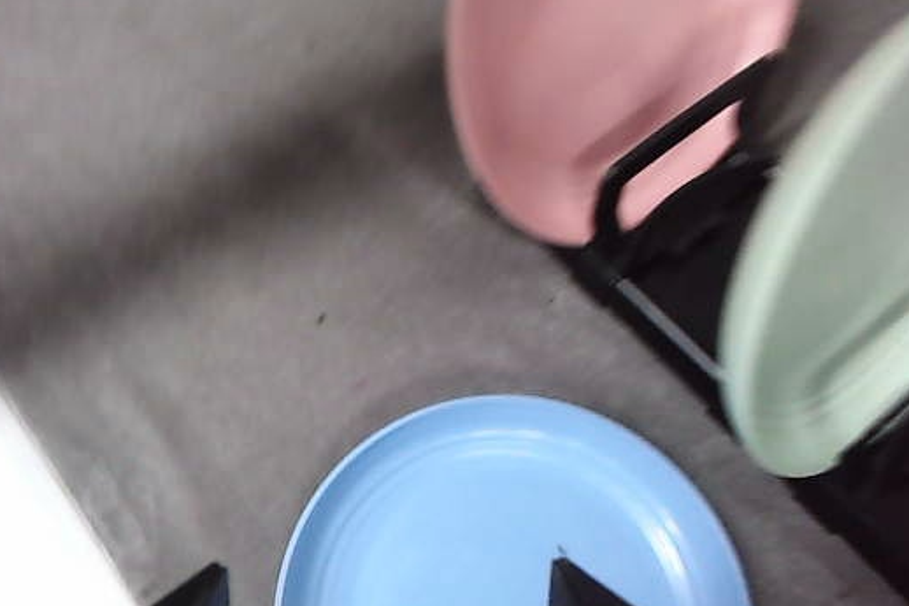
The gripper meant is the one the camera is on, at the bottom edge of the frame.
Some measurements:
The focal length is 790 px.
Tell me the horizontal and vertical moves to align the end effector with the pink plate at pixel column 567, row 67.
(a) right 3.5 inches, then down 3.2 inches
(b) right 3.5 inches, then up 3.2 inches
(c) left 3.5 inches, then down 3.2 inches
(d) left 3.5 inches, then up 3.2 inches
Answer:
b
